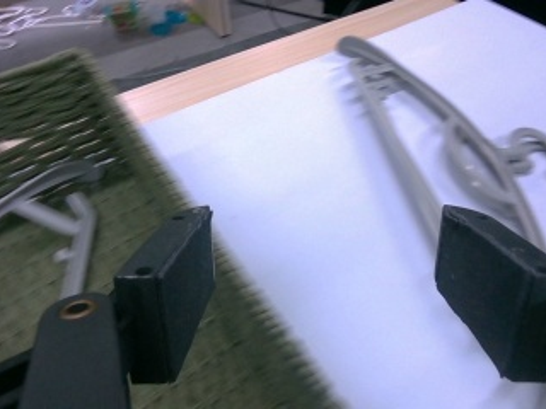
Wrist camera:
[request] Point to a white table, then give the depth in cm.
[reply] x=294, y=195, 33.4 cm
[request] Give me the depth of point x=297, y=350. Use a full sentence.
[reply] Point x=297, y=350 has a depth from the camera of 14.4 cm.
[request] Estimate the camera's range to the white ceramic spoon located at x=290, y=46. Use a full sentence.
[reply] No white ceramic spoon in view, so I can't say.
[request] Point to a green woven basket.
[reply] x=45, y=111
